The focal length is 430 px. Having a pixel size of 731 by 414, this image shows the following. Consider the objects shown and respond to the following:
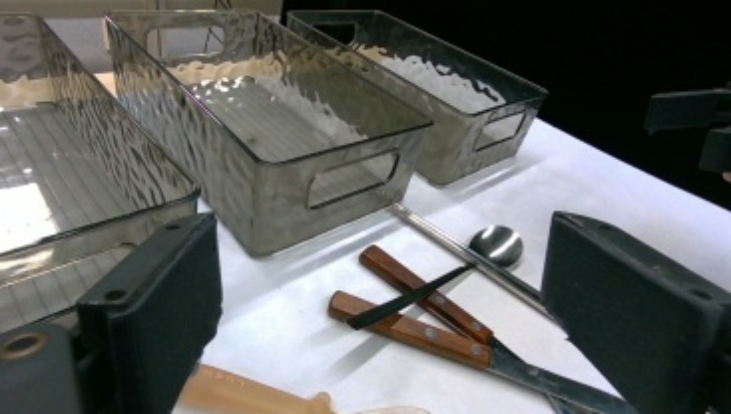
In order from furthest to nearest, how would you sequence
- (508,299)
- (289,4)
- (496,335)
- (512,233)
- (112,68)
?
(289,4)
(112,68)
(512,233)
(508,299)
(496,335)

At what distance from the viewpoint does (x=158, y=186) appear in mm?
241

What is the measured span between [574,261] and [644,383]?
23mm

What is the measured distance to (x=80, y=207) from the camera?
0.908 feet

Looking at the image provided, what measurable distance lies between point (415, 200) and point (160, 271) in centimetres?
32.1

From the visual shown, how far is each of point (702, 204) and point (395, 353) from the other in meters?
0.463

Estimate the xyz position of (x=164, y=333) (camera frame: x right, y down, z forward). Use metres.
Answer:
(-0.032, 0.020, 0.067)

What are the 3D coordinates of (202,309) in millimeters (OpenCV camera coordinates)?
(-32, 20, 83)

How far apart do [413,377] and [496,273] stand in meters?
0.114

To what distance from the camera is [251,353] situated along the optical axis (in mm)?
229

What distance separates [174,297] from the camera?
71 mm

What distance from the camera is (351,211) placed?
324 mm

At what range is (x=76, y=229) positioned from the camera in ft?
0.550

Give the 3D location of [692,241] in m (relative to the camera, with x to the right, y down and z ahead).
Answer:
(0.321, 0.034, 0.435)

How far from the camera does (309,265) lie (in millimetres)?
289

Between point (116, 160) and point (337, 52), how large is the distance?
241 mm

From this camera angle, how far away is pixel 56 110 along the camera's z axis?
35.2 cm

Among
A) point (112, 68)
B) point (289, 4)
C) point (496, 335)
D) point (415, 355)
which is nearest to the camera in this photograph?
point (415, 355)

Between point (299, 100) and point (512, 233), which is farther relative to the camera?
point (299, 100)

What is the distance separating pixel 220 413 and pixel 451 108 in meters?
0.281

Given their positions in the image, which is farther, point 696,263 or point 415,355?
point 696,263

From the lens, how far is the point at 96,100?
275 mm

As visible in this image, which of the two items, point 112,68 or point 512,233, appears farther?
point 112,68
